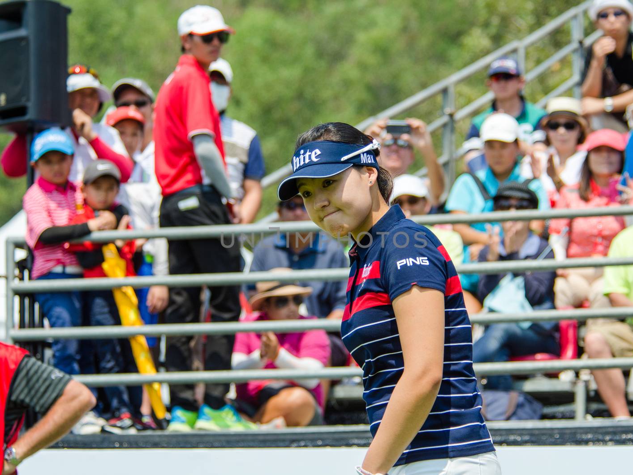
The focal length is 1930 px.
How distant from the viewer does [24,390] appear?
23.9 feet

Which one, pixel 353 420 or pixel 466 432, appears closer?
pixel 466 432

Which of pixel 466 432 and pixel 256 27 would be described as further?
pixel 256 27

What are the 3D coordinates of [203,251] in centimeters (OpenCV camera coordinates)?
(-66, 8, 1124)

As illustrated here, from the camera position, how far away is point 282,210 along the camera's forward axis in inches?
521

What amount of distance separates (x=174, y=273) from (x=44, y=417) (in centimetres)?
398

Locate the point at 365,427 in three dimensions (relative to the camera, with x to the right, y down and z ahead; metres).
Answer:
(0.27, 1.05, 10.67)

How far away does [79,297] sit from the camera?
1160 cm

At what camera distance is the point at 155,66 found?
3131 inches

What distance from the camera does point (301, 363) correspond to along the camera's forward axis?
11344 mm

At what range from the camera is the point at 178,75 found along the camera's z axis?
37.0 feet

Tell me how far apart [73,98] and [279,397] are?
333 centimetres

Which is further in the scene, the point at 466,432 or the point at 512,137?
the point at 512,137

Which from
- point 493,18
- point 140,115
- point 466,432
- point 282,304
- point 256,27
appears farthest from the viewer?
point 256,27

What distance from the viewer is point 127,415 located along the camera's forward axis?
11175 mm

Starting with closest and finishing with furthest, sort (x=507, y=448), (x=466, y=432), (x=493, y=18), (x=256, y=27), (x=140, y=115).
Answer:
(x=466, y=432) → (x=507, y=448) → (x=140, y=115) → (x=493, y=18) → (x=256, y=27)

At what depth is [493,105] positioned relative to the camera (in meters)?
16.0

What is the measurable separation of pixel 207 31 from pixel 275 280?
1797 mm

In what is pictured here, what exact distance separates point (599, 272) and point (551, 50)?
1225 inches

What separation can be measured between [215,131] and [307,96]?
6152 centimetres

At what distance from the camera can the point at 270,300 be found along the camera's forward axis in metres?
11.9

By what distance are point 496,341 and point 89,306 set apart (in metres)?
2.44

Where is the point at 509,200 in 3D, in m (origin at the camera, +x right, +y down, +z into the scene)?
(1.20, -0.23, 12.00)
